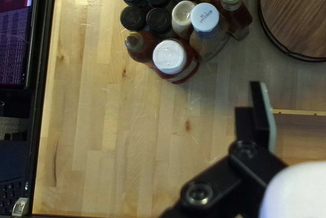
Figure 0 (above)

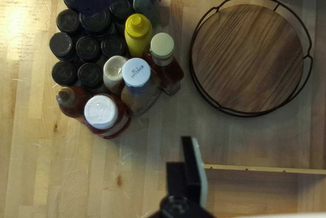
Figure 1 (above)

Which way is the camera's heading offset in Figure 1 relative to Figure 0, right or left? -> right
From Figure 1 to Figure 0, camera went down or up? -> down
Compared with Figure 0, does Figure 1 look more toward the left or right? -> right
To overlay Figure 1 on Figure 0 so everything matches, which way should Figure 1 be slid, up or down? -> up
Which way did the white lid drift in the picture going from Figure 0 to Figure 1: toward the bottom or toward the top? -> toward the bottom
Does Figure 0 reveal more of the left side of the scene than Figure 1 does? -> yes
